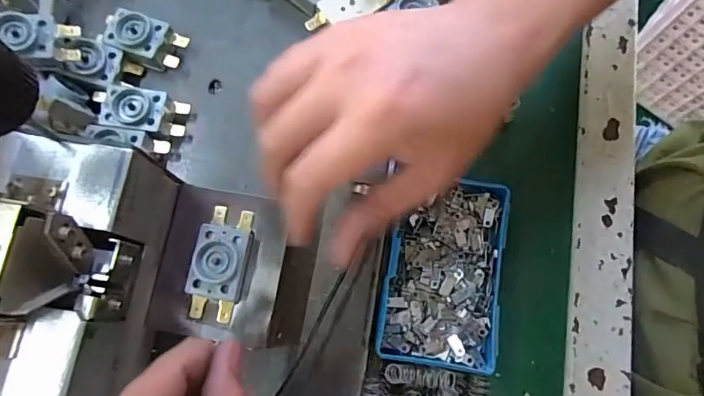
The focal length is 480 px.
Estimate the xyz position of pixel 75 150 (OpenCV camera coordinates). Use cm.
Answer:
(-12.7, -2.2, 21.8)

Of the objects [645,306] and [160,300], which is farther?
[645,306]

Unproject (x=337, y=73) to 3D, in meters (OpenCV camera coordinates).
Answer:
(-0.006, -0.049, 0.189)

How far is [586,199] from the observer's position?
323mm

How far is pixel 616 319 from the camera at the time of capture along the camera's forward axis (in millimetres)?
303

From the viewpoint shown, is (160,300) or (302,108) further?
(160,300)

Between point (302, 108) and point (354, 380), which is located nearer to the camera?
point (302, 108)

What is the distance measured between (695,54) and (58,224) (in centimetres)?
110.3

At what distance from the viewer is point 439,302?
11.78 inches

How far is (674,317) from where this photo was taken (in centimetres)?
29.9

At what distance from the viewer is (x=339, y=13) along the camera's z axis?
0.30m

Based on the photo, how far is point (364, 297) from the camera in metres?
0.29

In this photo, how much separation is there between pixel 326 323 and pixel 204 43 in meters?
0.20

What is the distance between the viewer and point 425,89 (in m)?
0.18

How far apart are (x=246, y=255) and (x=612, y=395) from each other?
237 mm

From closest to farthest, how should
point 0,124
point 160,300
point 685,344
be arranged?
point 0,124 → point 160,300 → point 685,344

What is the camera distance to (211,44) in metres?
0.32

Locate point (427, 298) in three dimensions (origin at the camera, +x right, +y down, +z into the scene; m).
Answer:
(0.047, 0.063, 0.300)

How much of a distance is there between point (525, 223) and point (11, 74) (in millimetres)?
296

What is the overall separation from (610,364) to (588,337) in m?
0.02

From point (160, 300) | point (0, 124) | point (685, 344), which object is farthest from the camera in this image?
point (685, 344)

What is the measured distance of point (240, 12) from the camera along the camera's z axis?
1.070 ft

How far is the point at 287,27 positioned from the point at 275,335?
0.654ft
